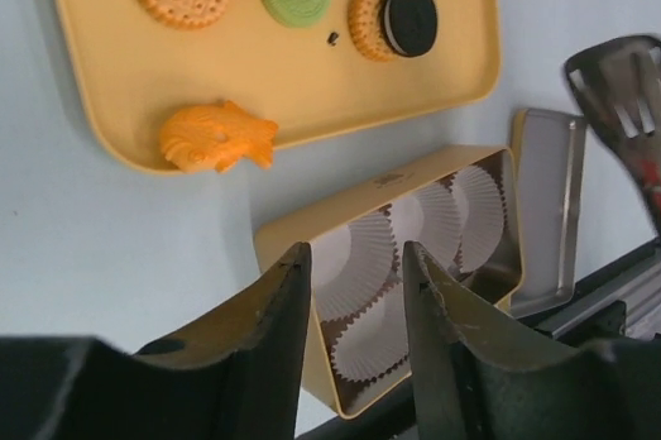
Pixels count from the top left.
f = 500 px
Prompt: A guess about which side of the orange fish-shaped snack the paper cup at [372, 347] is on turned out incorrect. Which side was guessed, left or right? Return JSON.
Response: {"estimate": "left"}

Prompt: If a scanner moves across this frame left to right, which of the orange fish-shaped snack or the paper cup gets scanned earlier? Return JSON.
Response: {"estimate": "the orange fish-shaped snack"}

